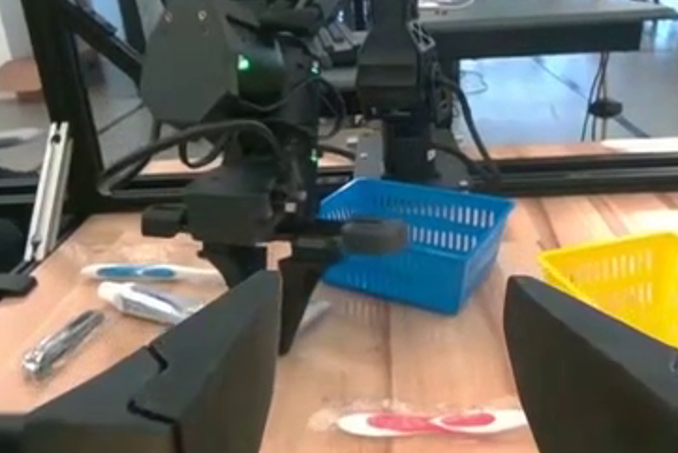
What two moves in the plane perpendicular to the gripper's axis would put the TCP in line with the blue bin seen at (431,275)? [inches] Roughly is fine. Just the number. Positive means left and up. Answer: (-2, -6)
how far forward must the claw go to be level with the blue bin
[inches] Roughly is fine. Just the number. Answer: 12
